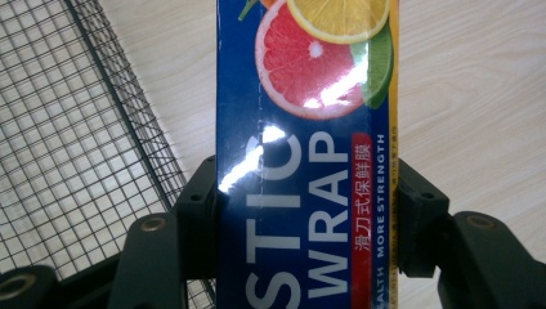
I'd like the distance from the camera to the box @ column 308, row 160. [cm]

7.5

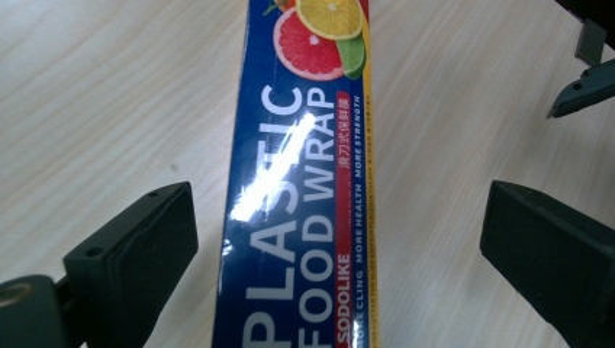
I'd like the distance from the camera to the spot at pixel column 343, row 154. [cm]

10.1

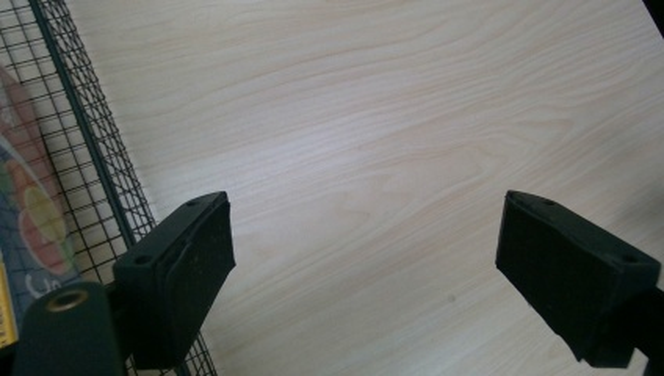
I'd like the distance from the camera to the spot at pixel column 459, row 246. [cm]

27.7

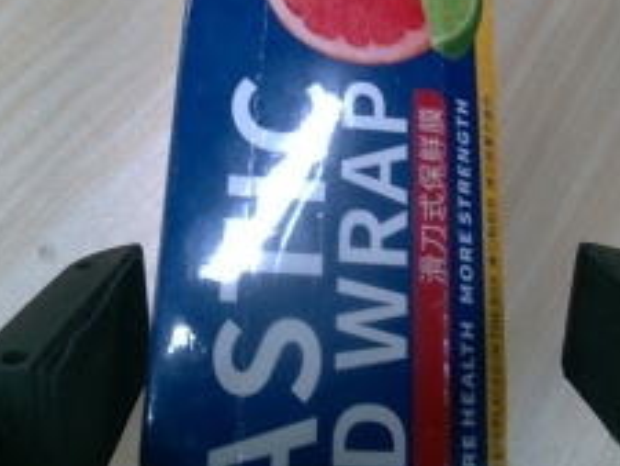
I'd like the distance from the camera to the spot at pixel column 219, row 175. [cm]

6.7

